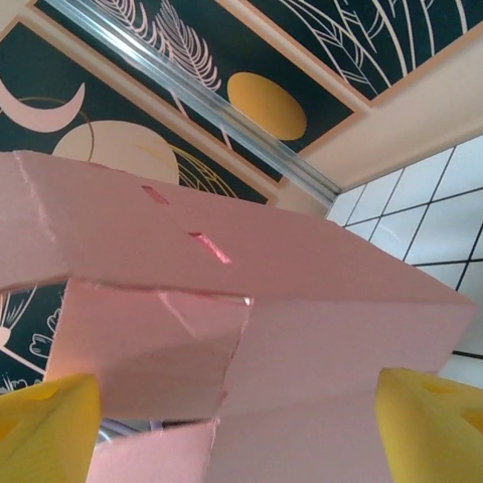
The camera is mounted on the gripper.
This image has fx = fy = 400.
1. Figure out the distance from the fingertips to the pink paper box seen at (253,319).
I'd put it at 1.9 centimetres.
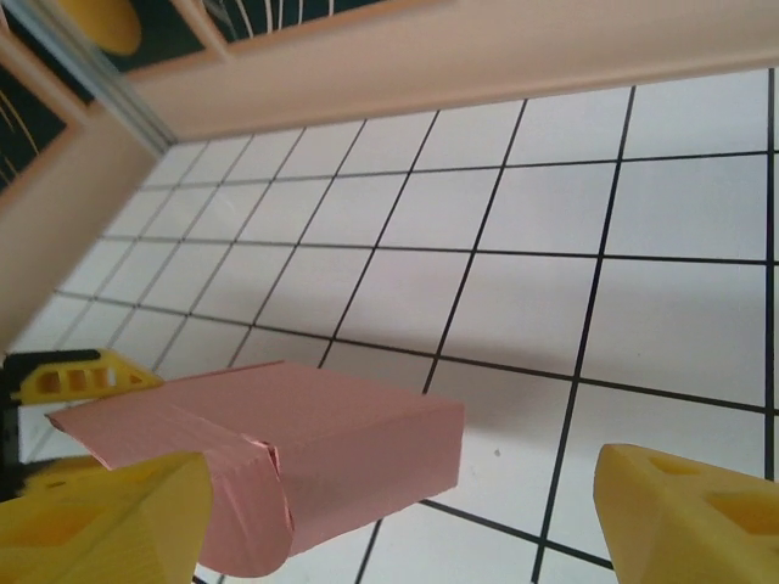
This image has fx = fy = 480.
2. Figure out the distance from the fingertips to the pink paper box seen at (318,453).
I'd put it at 8.3 centimetres.
